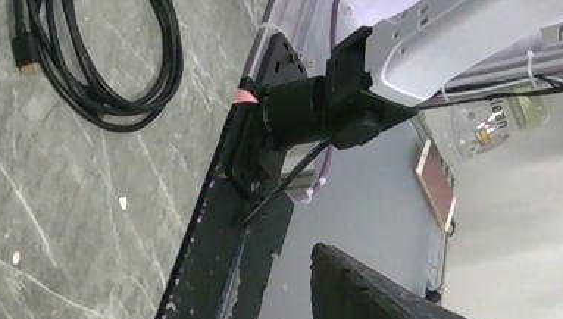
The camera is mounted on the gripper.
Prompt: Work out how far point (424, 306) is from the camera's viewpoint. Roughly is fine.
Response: ~11 cm

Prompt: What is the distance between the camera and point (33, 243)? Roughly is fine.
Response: ~39 cm

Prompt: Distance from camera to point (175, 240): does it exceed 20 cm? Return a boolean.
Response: true

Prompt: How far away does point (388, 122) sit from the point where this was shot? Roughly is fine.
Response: ~58 cm

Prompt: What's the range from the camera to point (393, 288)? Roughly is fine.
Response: ~12 cm

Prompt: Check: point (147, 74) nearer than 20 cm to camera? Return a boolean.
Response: false

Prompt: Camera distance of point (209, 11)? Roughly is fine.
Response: ~61 cm

